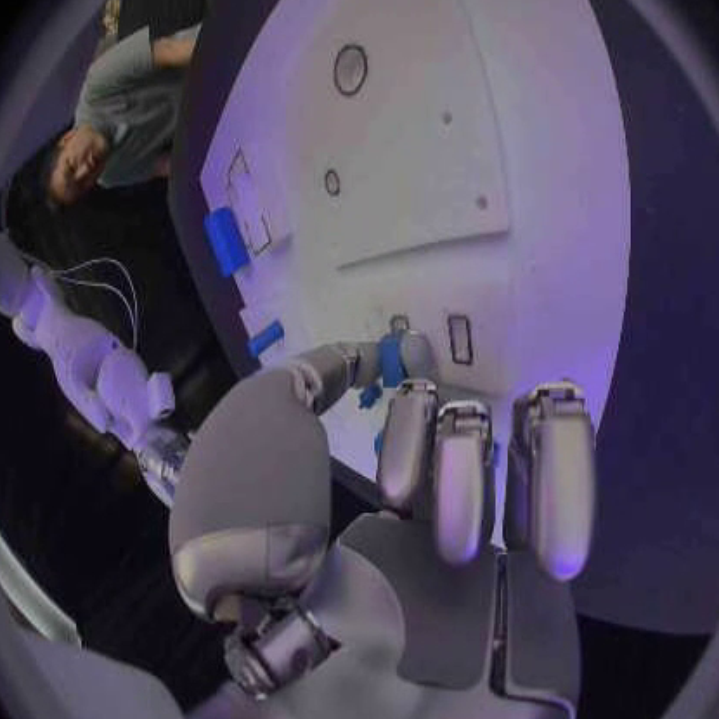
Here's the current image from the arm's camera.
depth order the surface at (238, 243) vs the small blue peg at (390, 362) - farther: surface at (238, 243)
